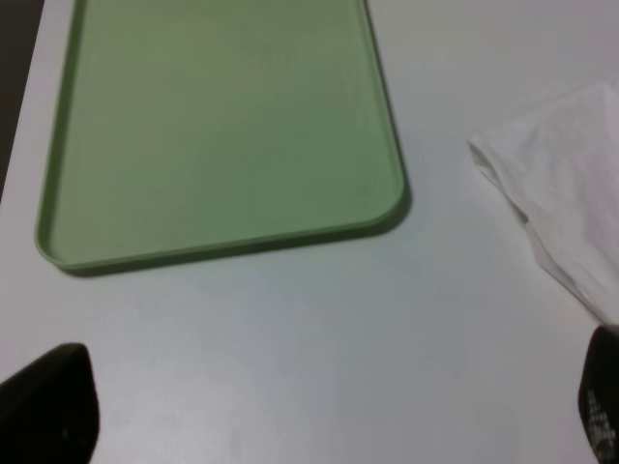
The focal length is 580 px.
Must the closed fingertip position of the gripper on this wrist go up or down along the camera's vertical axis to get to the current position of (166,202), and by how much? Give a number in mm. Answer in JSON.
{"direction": "up", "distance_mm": 54}

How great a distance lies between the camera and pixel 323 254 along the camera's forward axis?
15.49 inches

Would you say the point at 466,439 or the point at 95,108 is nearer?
the point at 466,439

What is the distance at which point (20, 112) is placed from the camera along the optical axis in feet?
1.588

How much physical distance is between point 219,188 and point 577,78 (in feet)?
0.924

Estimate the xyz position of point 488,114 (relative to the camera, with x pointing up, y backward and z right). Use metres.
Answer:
(0.089, -0.436, 0.128)

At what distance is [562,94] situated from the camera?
0.440 meters

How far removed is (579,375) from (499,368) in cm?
25.9

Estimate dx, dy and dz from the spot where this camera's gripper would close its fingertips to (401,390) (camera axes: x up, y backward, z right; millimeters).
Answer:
(-60, -221, 47)

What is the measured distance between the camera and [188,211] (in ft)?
1.372

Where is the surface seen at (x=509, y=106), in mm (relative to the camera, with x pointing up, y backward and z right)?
(95, -438, 144)

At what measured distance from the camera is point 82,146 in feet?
1.500

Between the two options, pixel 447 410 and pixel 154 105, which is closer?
pixel 447 410

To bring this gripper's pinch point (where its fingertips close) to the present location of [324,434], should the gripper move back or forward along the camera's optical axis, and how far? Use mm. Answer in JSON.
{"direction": "forward", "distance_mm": 213}

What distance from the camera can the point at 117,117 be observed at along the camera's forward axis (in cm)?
46.9

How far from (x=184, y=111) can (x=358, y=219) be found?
0.171m

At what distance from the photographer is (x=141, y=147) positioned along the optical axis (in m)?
0.451

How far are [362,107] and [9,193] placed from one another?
0.895ft

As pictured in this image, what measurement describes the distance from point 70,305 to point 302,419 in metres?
0.173

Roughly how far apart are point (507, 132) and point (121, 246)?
0.932 ft

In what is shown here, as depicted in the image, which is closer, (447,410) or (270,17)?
(447,410)

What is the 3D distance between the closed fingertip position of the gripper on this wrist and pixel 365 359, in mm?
238

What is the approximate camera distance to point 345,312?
0.372 meters

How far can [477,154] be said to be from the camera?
0.418 metres

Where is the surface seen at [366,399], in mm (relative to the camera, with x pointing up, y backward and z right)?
(-96, -344, 30)
